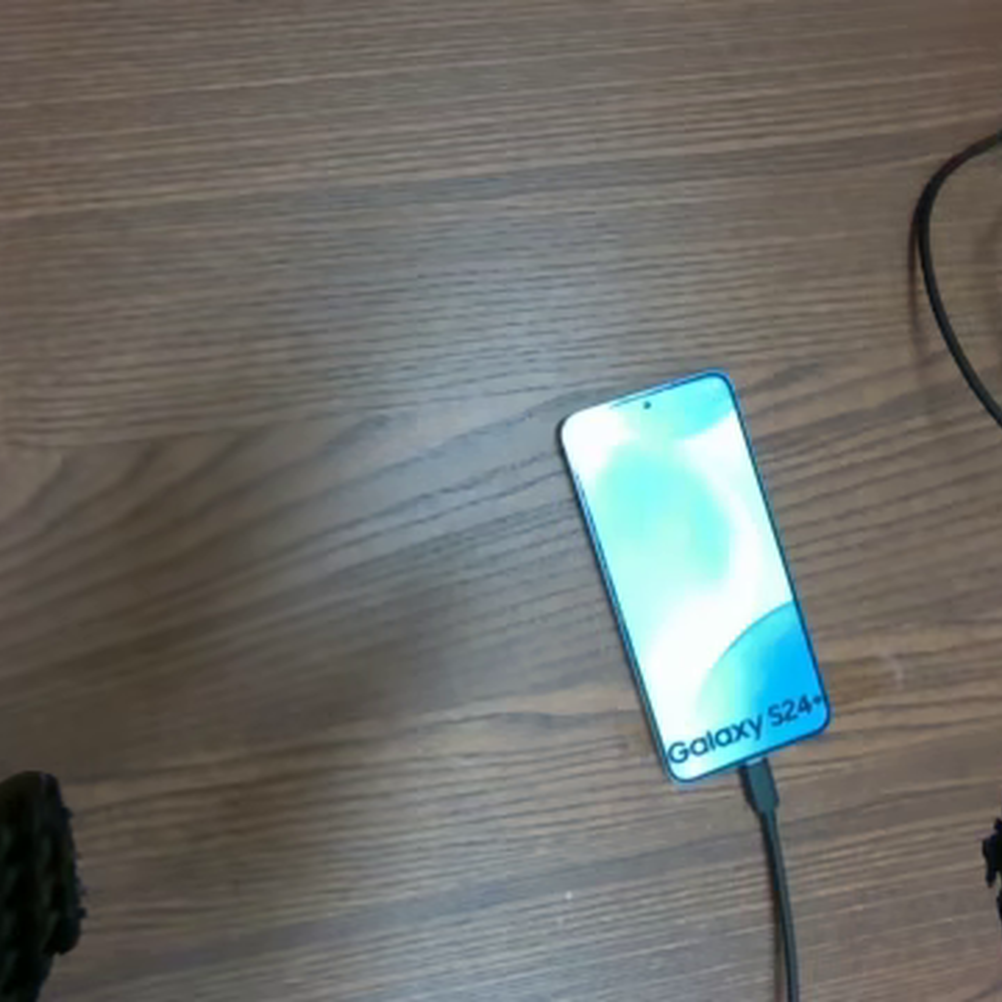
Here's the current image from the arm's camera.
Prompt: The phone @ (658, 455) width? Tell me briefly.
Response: That'd be about 7.4 cm.

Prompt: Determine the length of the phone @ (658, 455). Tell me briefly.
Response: Around 15.8 cm long.

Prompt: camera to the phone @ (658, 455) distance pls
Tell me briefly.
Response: It's about 36.9 cm away.

